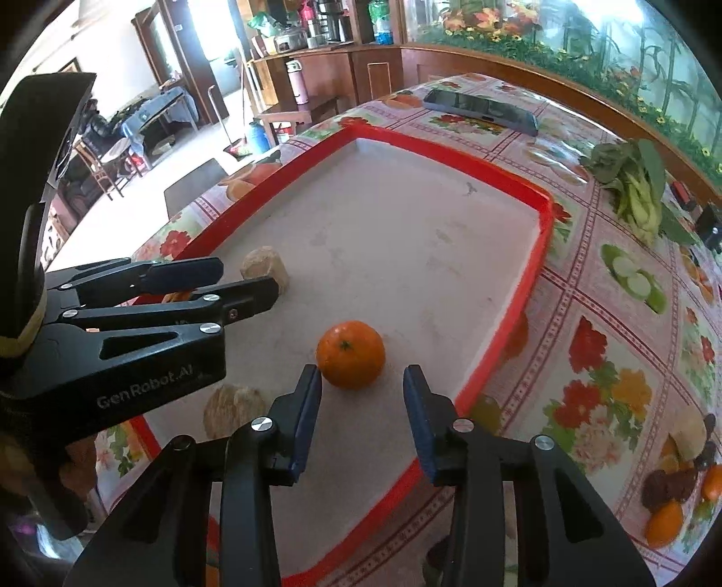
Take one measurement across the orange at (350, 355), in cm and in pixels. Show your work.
Actual size ≈ 3.3 cm
Opposite edges: (338, 324), (364, 387)
Apparent size = √((364 - 338)² + (387 - 324)²) = 68 px
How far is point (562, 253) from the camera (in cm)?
16.9
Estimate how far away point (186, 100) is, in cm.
230.8
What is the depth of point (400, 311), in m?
0.160
